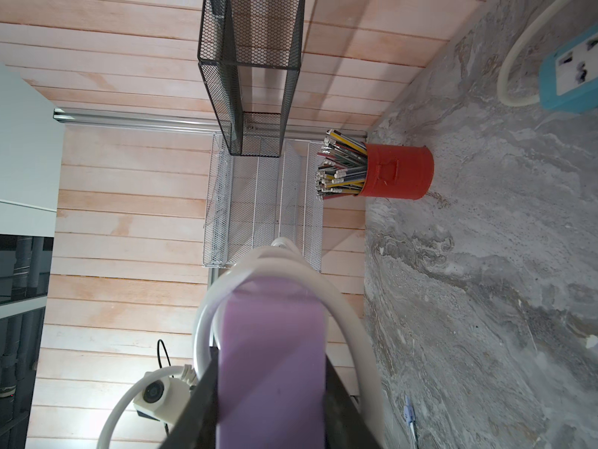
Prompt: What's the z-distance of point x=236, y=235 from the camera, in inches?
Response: 26.1 inches.

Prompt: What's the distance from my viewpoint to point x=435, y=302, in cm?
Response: 43.6 centimetres.

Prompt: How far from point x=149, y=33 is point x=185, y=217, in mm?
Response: 429 millimetres.

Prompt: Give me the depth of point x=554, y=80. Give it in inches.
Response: 9.9 inches.

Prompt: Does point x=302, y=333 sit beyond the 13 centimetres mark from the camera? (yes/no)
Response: No.

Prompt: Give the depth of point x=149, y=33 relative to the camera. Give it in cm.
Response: 43.7 centimetres.

